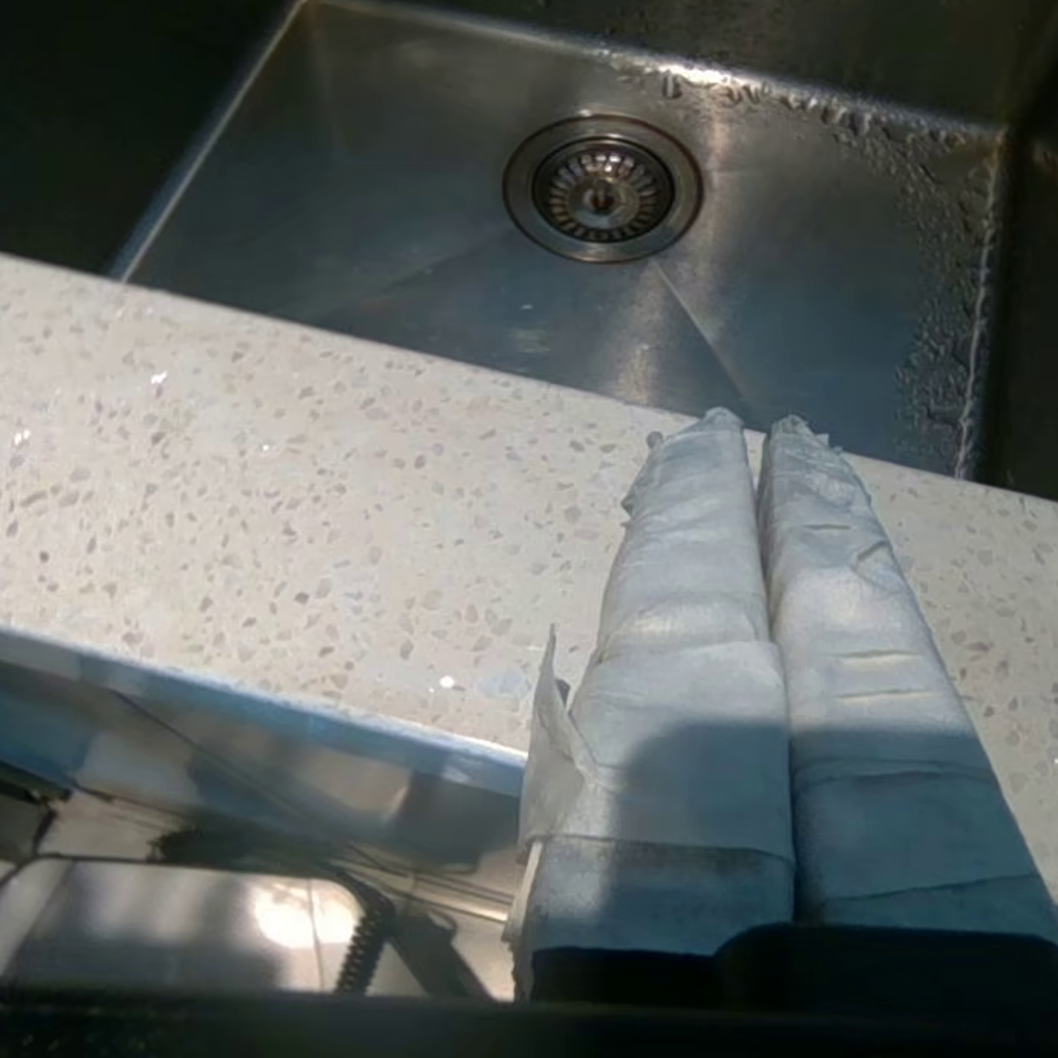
The estimated width of the drain at pixel (604, 182) is 11.6 centimeters.
From the viewpoint of this photo, the drain at pixel (604, 182) is 59.3 centimeters away.
